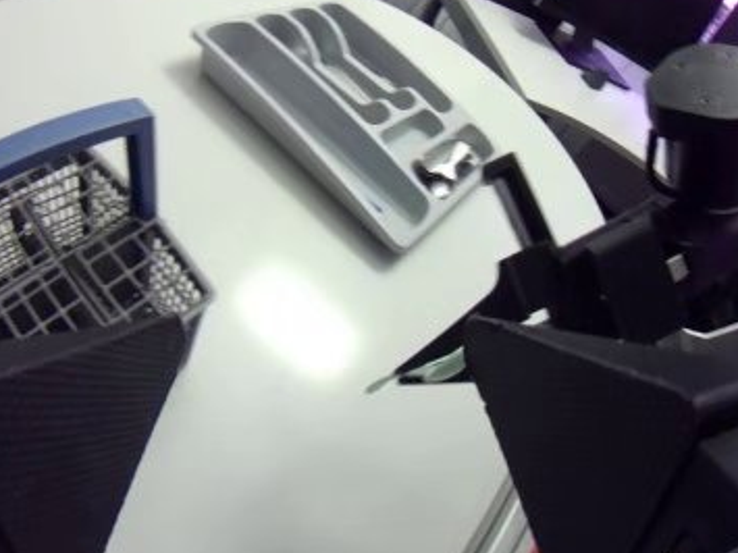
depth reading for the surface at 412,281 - 48.9cm.
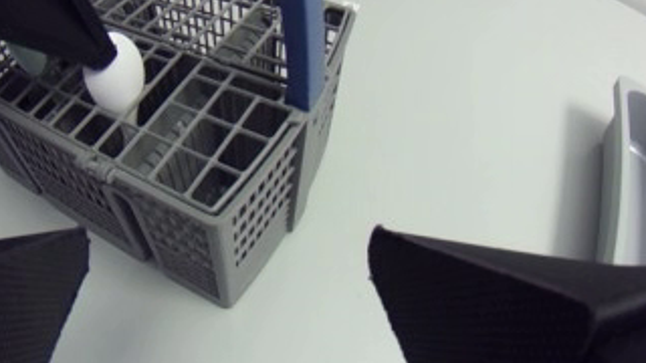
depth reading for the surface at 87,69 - 16.7cm.
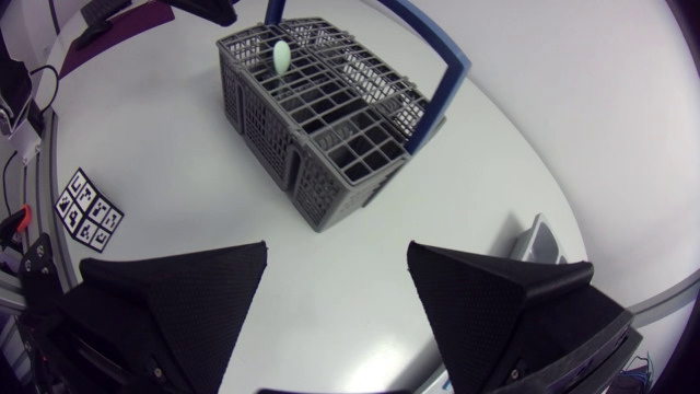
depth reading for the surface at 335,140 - 18.8cm.
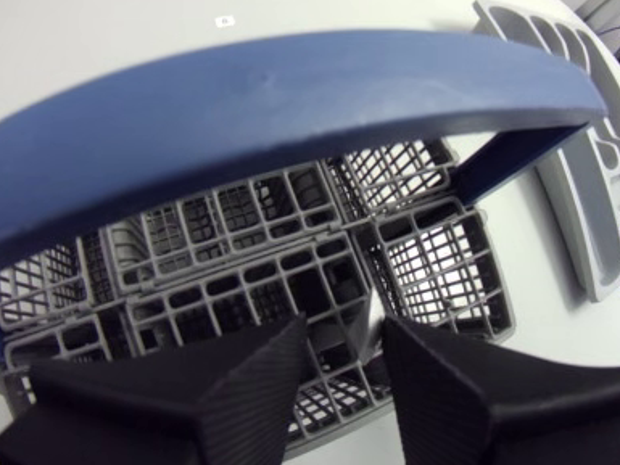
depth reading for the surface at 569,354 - 28.8cm.
